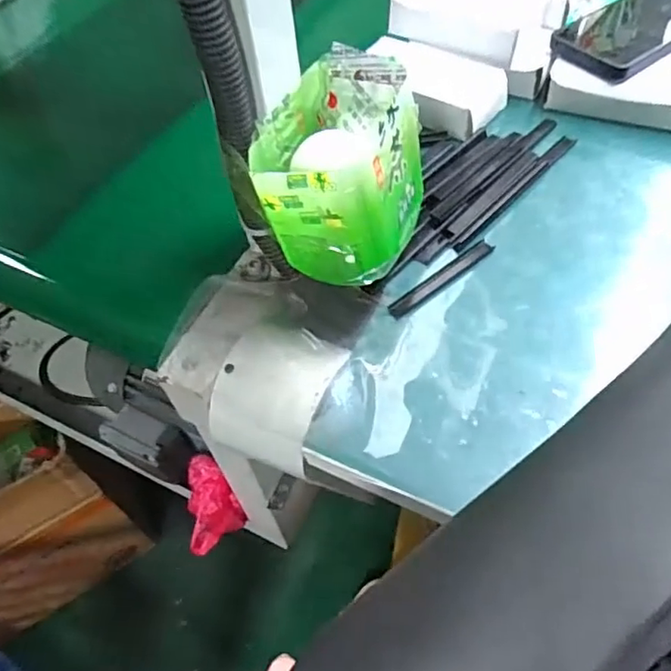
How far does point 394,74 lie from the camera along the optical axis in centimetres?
34.8

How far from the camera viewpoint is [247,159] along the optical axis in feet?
1.13

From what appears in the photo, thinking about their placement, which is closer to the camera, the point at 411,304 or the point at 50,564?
the point at 411,304

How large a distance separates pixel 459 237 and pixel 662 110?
204 millimetres

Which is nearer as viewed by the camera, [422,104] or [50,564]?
[422,104]

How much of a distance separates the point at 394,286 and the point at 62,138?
1384 millimetres

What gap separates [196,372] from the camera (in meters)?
0.40

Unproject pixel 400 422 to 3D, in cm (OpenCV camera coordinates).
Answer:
(3.9, 5.3, 36.8)

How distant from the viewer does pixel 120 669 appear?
93.5 centimetres

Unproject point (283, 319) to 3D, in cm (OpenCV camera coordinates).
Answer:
(-3.6, -1.1, 41.7)

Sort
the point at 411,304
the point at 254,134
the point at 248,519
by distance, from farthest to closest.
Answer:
1. the point at 248,519
2. the point at 411,304
3. the point at 254,134

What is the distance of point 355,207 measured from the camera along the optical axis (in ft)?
1.09

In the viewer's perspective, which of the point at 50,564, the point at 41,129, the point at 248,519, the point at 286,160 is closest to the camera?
the point at 286,160

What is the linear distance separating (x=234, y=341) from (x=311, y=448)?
0.316ft

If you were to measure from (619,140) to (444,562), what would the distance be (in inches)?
16.54

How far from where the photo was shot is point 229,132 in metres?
0.34

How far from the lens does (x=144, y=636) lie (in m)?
0.96

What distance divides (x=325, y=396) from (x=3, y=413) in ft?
2.72

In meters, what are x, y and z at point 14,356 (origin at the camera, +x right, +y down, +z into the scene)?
(-0.447, 0.029, 0.845)

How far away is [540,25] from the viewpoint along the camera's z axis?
0.53 meters

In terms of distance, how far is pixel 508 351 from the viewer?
1.278 ft

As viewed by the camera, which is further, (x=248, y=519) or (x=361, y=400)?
(x=248, y=519)

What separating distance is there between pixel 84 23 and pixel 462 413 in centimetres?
146.8
